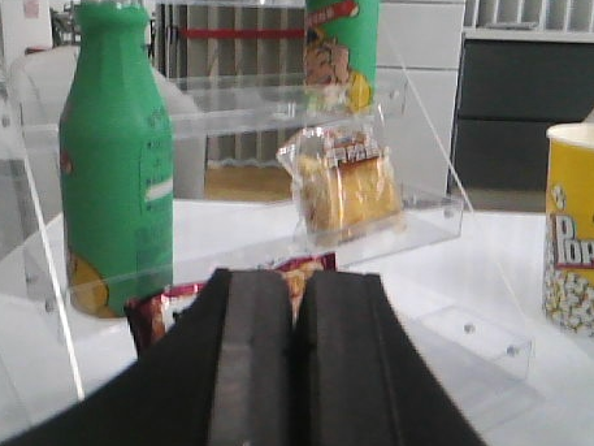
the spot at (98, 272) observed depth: 38 cm.
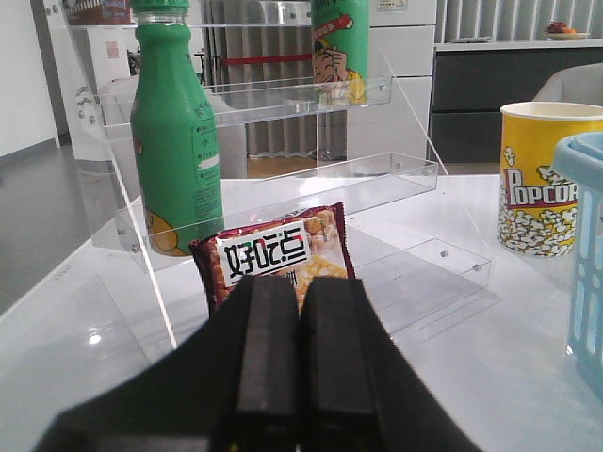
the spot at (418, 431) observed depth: 7 cm.
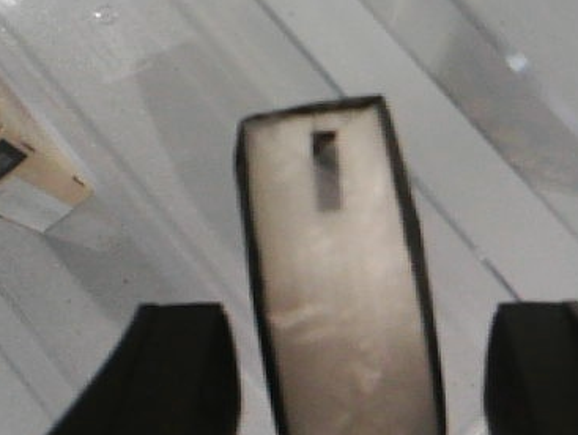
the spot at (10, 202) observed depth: 22 cm.
